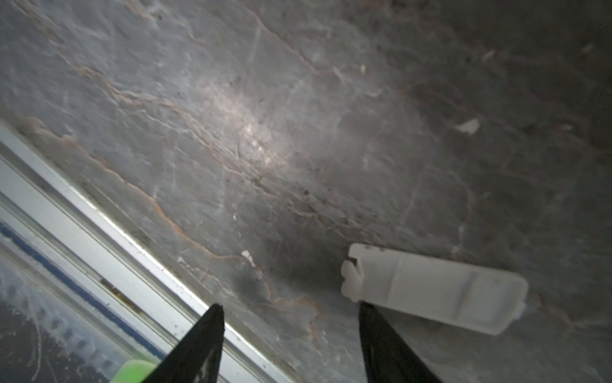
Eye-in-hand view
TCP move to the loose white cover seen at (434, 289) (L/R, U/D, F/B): 2.2 inches right, then 0.7 inches up, then 0.1 inches back
